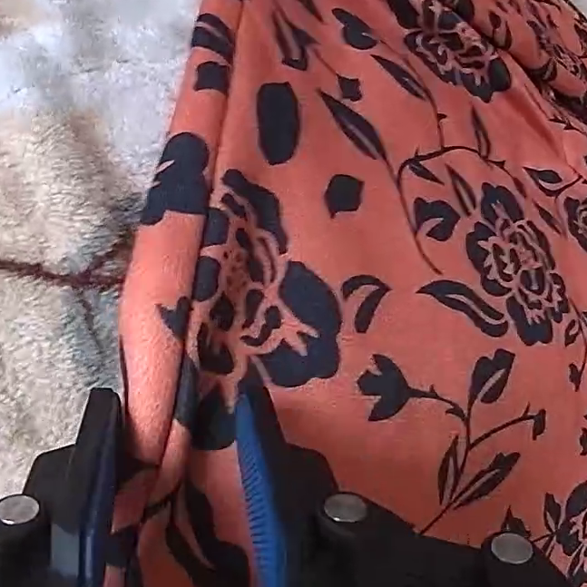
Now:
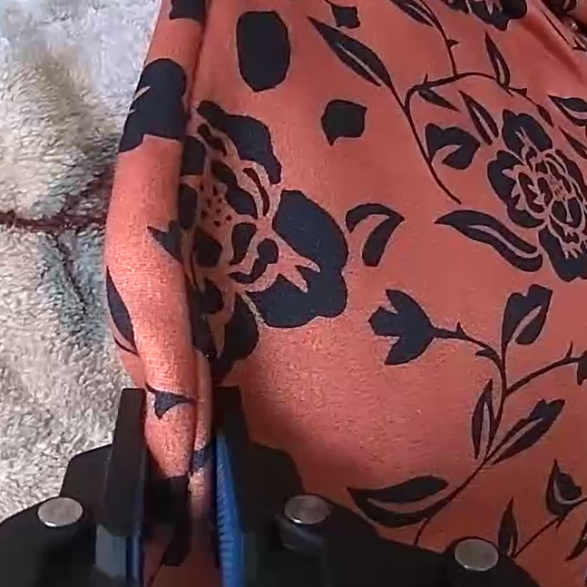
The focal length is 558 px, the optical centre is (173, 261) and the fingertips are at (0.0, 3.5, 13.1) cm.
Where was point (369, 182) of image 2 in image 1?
[363, 255]
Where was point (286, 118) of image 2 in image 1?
[294, 191]
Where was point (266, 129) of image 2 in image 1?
[277, 201]
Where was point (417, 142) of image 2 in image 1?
[406, 216]
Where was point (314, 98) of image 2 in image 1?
[319, 172]
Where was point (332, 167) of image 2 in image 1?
[332, 240]
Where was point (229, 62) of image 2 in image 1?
[249, 135]
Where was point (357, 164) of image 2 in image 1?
[353, 237]
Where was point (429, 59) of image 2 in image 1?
[421, 133]
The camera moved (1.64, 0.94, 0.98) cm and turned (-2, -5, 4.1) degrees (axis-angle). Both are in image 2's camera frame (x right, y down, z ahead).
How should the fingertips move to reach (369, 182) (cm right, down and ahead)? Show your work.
Match in image 1: (363, 255)
Lens distortion: small
With the camera's turn undone = (363, 255) rotated by (2, 5, -4.1) degrees = (418, 219)
Parallax in x = 418 - 369 = 49 px
Pixels from centre = 418 - 173 = 245 px
Depth = (focal length * move right - pixels from centre * move ahead) / parallax = (558 * 1.64 - 245 * 0.98) / 49 = (915.12 - 240.1) / 49 = 675.02 / 49 = 13.8 cm
Right of the camera: about 5.1 cm
Down from the camera: about -2.0 cm
Offset = (right, down, depth) - fingertips = (5.1, -2.0, 13.8) - (0.0, 3.5, 13.1) = (5.1, -5.5, 0.7) cm
Between the fingers? no
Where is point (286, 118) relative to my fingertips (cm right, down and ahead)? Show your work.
Match in image 1: (294, 191)
Lens distortion: small
With the camera's turn undone = (294, 191) rotated by (2, 5, -4.1) degrees = (341, 159)
Parallax in x = 341 - 286 = 55 px
Pixels from centre = 341 - 173 = 168 px
Depth = (focal length * move right - pixels from centre * move ahead) / parallax = (558 * 1.64 - 168 * 0.98) / 55 = (915.12 - 164.64) / 55 = 750.48 / 55 = 13.6 cm
Right of the camera = (x - centre x) * depth / focal length = (286 - 173) * 13.6 / 558 = 2.8 cm
Down from the camera = (y - centre y) * depth / focal length = (118 - 261) * 13.6 / 558 = -3.5 cm
Offset = (right, down, depth) - fingertips = (2.8, -3.5, 13.6) - (0.0, 3.5, 13.1) = (2.8, -7.0, 0.5) cm
Between the fingers? no
